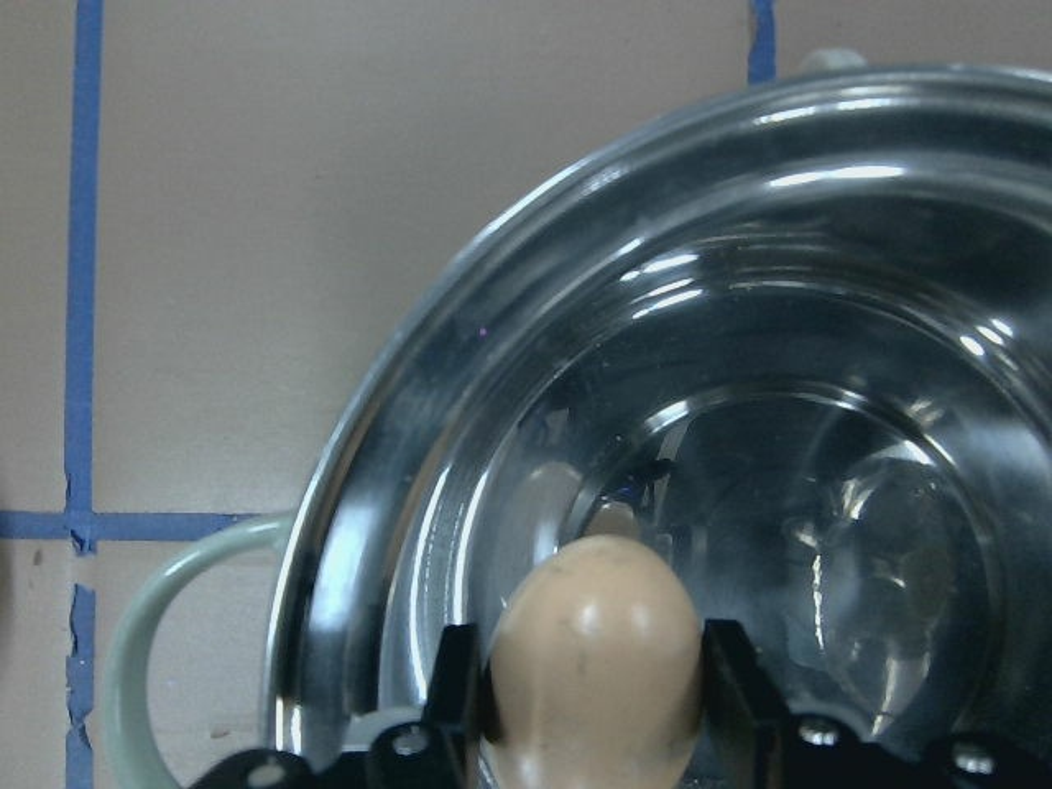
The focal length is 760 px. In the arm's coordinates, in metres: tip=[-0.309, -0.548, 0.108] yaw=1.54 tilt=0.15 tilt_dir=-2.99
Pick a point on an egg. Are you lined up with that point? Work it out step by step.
Egg: at (597, 640)
Going straight down, the gripper lands at: (589, 669)
Gap right in the picture ≈ 0.001 m
Gap up in the picture ≈ 0.011 m
Picture right, in the arm's axes = (cos(yaw), sin(yaw)) = (cos(1.54), sin(1.54)) = (0.031, 1.000)
Picture up, in the arm's axes = (-sin(yaw), cos(yaw)) = (-1.000, 0.031)
Move = gap right × picture right + gap up × picture up = 0.001 × (0.031, 1.000) + 0.011 × (-1.000, 0.031) = (-0.011, 0.001) m
Target = tip + move = (-0.309, -0.548) + (-0.011, 0.001) = (-0.320, -0.547) m
Distance to move = √((-0.011)² + 0.001²) = 0.011 m
Lined up (within 0.02 m)? 0.011 < 0.02, so yes
